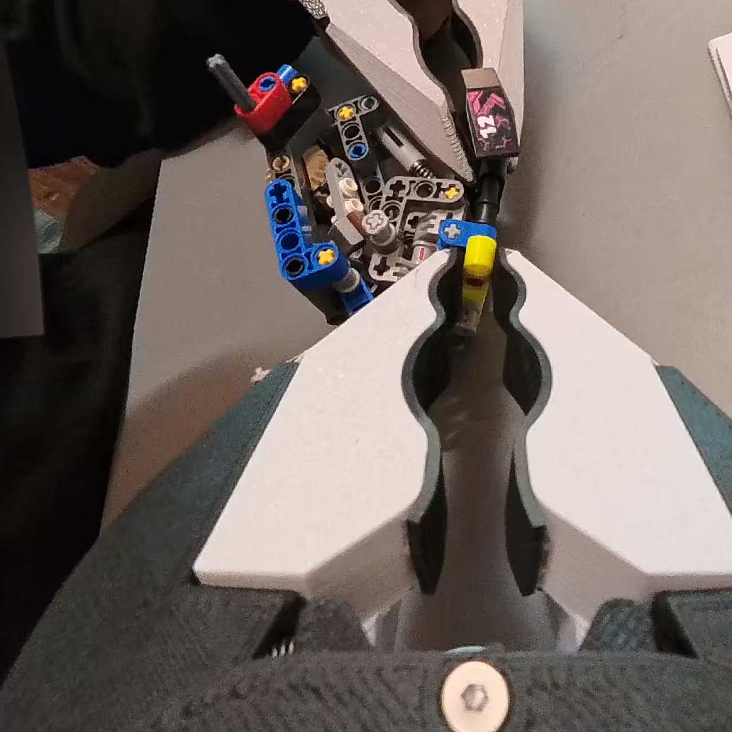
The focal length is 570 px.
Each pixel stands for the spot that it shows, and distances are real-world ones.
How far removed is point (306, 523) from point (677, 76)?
0.614 ft

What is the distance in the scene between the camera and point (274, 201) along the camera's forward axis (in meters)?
0.159

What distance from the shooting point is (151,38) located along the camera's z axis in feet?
1.028

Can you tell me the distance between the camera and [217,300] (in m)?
0.286

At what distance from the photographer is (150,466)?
26.6 centimetres

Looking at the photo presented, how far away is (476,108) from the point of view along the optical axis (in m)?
0.146

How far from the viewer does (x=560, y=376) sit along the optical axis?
0.287ft

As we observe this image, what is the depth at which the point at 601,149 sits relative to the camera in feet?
0.582

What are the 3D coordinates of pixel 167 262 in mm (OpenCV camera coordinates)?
(-102, -59, 329)

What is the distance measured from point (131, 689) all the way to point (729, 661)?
0.188ft

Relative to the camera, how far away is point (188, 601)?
6.9 centimetres

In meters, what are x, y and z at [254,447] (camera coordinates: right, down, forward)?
(-0.014, 0.010, 0.085)

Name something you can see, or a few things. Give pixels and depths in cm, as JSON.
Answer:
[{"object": "small blue connector", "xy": [457, 231], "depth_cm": 14.2}]
